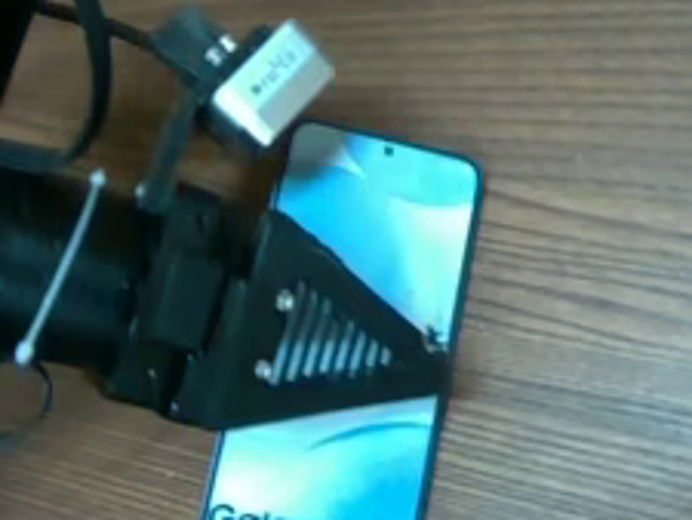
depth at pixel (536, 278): 37 cm
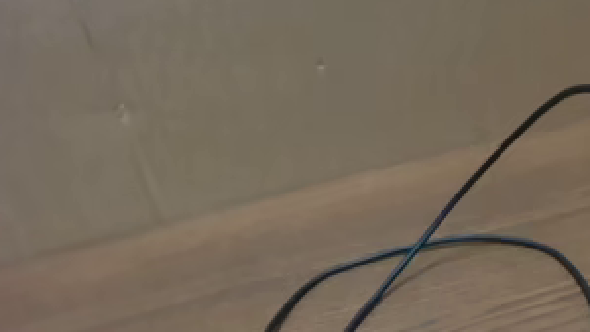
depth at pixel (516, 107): 61 cm
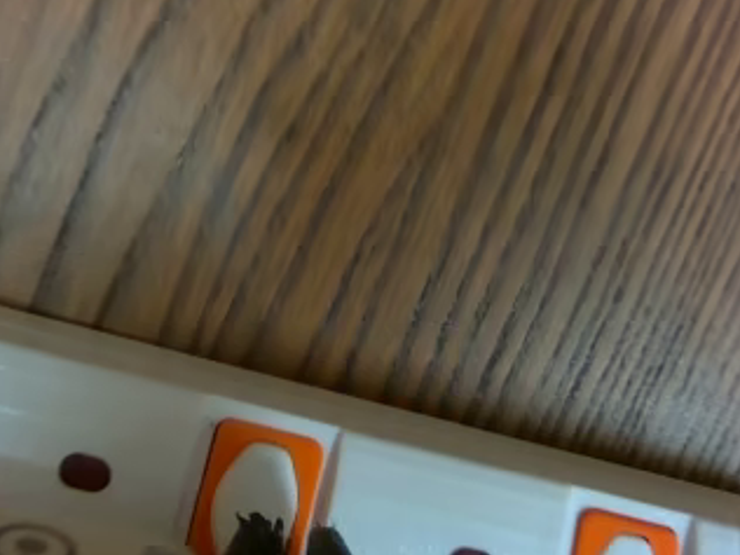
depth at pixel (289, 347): 13 cm
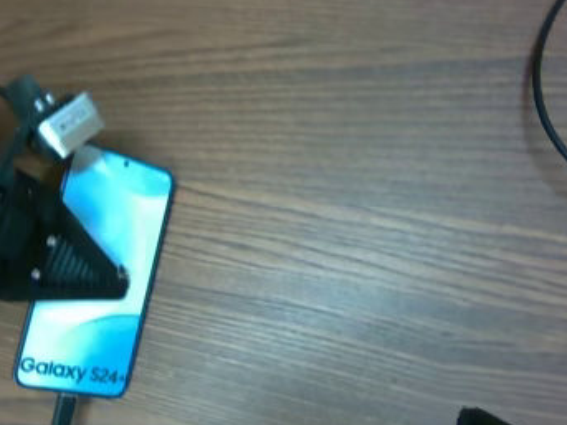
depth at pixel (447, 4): 41 cm
